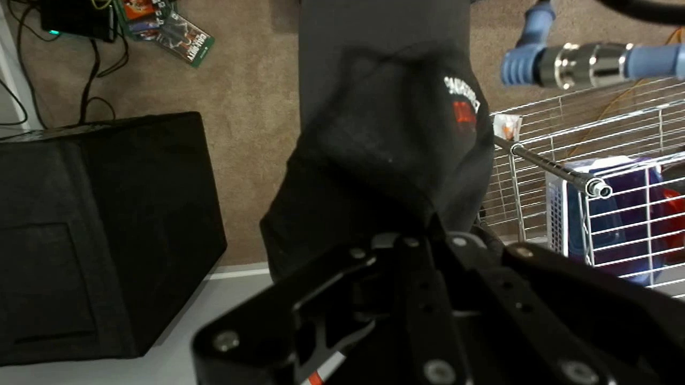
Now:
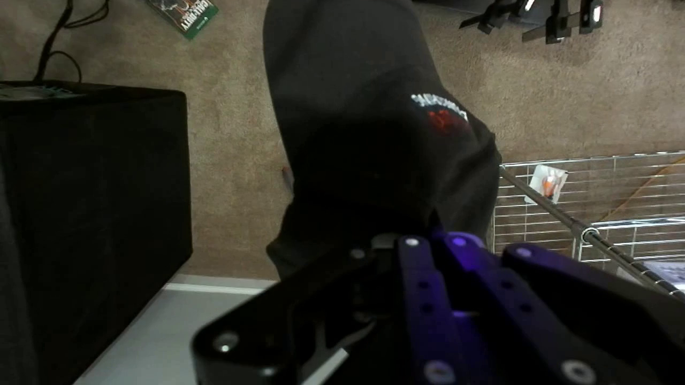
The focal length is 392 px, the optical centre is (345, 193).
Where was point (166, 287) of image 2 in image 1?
[210, 278]
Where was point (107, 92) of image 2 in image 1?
[142, 119]
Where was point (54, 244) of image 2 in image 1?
[127, 232]
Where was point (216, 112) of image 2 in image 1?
[227, 123]
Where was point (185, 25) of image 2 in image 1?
[191, 57]
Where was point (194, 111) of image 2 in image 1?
[209, 126]
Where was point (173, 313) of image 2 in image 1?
[220, 294]
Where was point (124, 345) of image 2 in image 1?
[186, 320]
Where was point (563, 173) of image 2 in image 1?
[518, 117]
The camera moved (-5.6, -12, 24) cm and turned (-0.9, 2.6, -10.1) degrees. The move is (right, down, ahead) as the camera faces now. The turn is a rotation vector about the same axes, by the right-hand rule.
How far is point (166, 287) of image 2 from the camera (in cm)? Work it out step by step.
In image 1: (210, 278)
Lens distortion: small
With the camera's turn undone = (210, 278) rotated by (0.9, -2.6, 10.1) degrees = (178, 246)
Parallax in y = 246 − 287 = -41 px
Pixels from centre = 246 − 193 = 53 px
Depth = (focal length × move down − pixels from centre × move ahead) ÷ parallax = (392 × (-12) − 53 × 24) ÷ (-41) = (-4704 − 1272) ÷ (-41) = -5976 ÷ (-41) = 145.8 cm
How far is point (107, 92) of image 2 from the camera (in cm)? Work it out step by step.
In image 1: (142, 119)
Lens distortion: small
With the camera's turn undone = (142, 119) rotated by (0.9, -2.6, 10.1) degrees = (135, 74)
Parallax in x = 135 − 107 = 28 px
Pixels from centre = 135 − 345 = -210 px
Depth = (focal length × move right − pixels from centre × move ahead) ÷ parallax = (392 × (-5.6) − (-210) × 24) ÷ 28 = (-2195.2 − (-5040)) ÷ 28 = 2844.8 ÷ 28 = 101.6 cm
